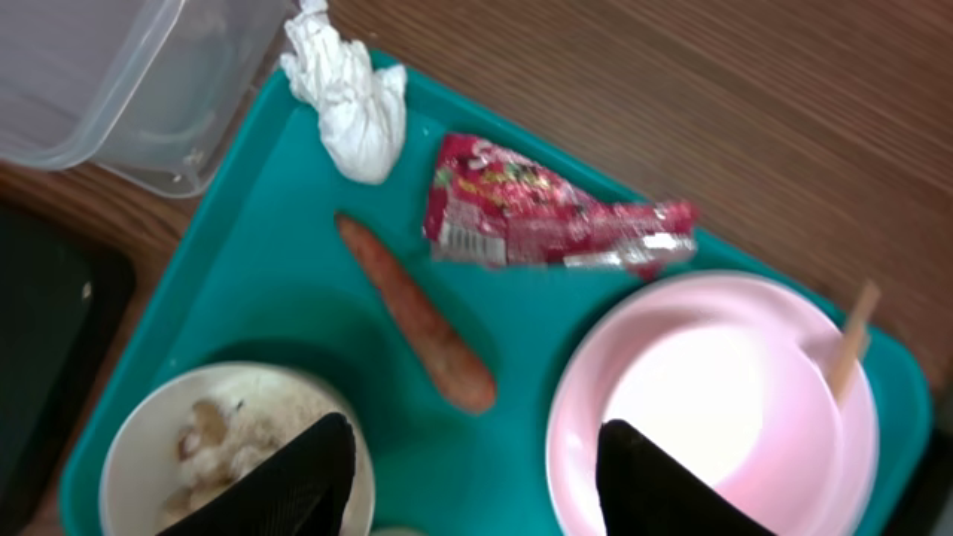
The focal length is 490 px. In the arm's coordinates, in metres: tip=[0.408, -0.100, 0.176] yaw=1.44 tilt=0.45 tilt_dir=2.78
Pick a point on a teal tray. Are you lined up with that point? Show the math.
Teal tray: at (265, 298)
Where the gripper would land: (443, 330)
Error right in the picture: about -0.093 m
Error up in the picture: about 0.013 m
Picture right, in the arm's axes = (cos(yaw), sin(yaw)) = (cos(1.44), sin(1.44)) = (0.130, 0.991)
Picture up, in the arm's axes = (-sin(yaw), cos(yaw)) = (-0.991, 0.130)
Move = error right * picture right + error up * picture up = -0.093 * (0.130, 0.991) + 0.013 * (-0.991, 0.130) = (-0.025, -0.090) m
Goal = tip + move = (0.408, -0.100) + (-0.025, -0.090) = (0.383, -0.190) m
Distance to move = sqrt((-0.025)^2 + (-0.090)^2) = 0.093 m
Lined up (within 0.02 m)? 0.093 >= 0.02, so no
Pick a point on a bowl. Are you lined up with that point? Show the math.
Bowl: at (140, 481)
Where the gripper would land: (443, 330)
Error right in the picture: about -0.143 m
Error up in the picture: about -0.072 m
Picture right, in the arm's axes = (cos(yaw), sin(yaw)) = (cos(1.44), sin(1.44)) = (0.130, 0.991)
Picture up, in the arm's axes = (-sin(yaw), cos(yaw)) = (-0.991, 0.130)
Move = error right * picture right + error up * picture up = -0.143 * (0.130, 0.991) + (-0.072) * (-0.991, 0.130) = (0.053, -0.151) m
Goal = tip + move = (0.408, -0.100) + (0.053, -0.151) = (0.461, -0.251) m
Distance to move = sqrt(0.053^2 + (-0.151)^2) = 0.160 m
Lined up (within 0.02 m)? 0.160 >= 0.02, so no
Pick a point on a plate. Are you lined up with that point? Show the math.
Plate: at (742, 298)
Where the gripper would land: (443, 330)
Error right in the picture: about 0.164 m
Error up in the picture: about 0.017 m
Picture right, in the arm's axes = (cos(yaw), sin(yaw)) = (cos(1.44), sin(1.44)) = (0.130, 0.991)
Picture up, in the arm's axes = (-sin(yaw), cos(yaw)) = (-0.991, 0.130)
Move = error right * picture right + error up * picture up = 0.164 * (0.130, 0.991) + 0.017 * (-0.991, 0.130) = (0.004, 0.165) m
Goal = tip + move = (0.408, -0.100) + (0.004, 0.165) = (0.412, 0.065) m
Distance to move = sqrt(0.004^2 + 0.165^2) = 0.165 m
Lined up (within 0.02 m)? 0.165 >= 0.02, so no
